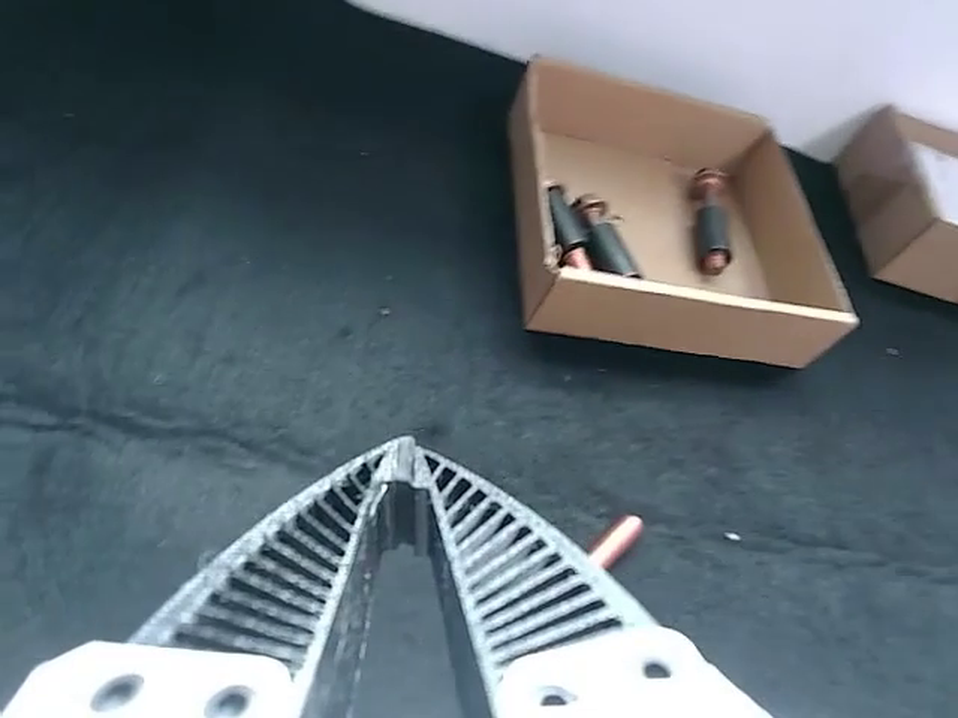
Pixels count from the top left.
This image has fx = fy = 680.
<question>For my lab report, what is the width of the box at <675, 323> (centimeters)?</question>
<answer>15.4 cm.</answer>
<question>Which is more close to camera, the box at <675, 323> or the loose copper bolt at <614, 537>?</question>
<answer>The loose copper bolt.</answer>
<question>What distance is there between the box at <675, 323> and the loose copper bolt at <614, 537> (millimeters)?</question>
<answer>106 mm.</answer>
